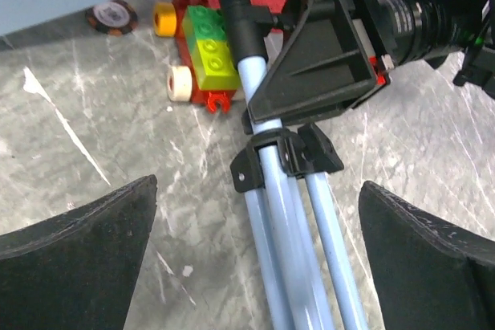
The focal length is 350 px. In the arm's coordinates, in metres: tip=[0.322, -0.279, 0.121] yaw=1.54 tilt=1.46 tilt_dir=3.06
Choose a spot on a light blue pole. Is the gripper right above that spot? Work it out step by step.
Light blue pole: at (350, 307)
Going straight down, the gripper lands at: (192, 248)
Gap right in the picture: about 0.075 m
Gap up in the picture: about -0.039 m
Picture right, in the arm's axes = (cos(yaw), sin(yaw)) = (cos(1.54), sin(1.54)) = (0.031, 1.000)
Picture up, in the arm's axes = (-sin(yaw), cos(yaw)) = (-1.000, 0.031)
Move = gap right * picture right + gap up * picture up = 0.075 * (0.031, 1.000) + (-0.039) * (-1.000, 0.031) = (0.041, 0.074) m
Goal = tip + move = (0.322, -0.279) + (0.041, 0.074) = (0.363, -0.205) m
Length of the move = sqrt(0.041^2 + 0.074^2) = 0.085 m
Lined up (within 0.02 m)? 0.085 >= 0.02, so no
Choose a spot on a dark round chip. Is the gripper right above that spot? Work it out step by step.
Dark round chip: at (112, 14)
Going straight down, the gripper lands at: (192, 248)
Gap right in the picture: about -0.093 m
Gap up in the picture: about 0.174 m
Picture right, in the arm's axes = (cos(yaw), sin(yaw)) = (cos(1.54), sin(1.54)) = (0.031, 1.000)
Picture up, in the arm's axes = (-sin(yaw), cos(yaw)) = (-1.000, 0.031)
Move = gap right * picture right + gap up * picture up = -0.093 * (0.031, 1.000) + 0.174 * (-1.000, 0.031) = (-0.177, -0.088) m
Goal = tip + move = (0.322, -0.279) + (-0.177, -0.088) = (0.145, -0.367) m
Length of the move = sqrt((-0.177)^2 + (-0.088)^2) = 0.198 m
Lined up (within 0.02 m)? 0.198 >= 0.02, so no
